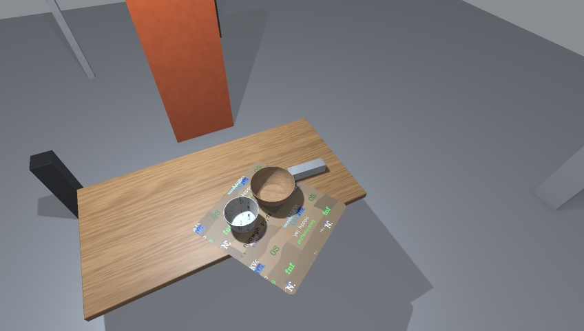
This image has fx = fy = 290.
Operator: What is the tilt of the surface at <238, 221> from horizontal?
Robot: 0 degrees
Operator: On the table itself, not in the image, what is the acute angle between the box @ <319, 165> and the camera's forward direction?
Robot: 65 degrees
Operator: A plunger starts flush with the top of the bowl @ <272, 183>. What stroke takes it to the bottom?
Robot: 8cm
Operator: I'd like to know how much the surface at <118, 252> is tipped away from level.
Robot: 0 degrees
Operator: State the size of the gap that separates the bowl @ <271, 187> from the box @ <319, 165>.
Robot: 2cm
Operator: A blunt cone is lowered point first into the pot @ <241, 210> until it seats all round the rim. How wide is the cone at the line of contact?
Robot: 12cm
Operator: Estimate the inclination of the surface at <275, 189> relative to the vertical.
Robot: 90 degrees
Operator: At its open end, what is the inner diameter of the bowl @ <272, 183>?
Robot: 17cm
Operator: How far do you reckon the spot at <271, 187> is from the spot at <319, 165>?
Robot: 22cm
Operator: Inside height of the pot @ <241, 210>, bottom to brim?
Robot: 7cm
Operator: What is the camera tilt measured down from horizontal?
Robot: 49 degrees
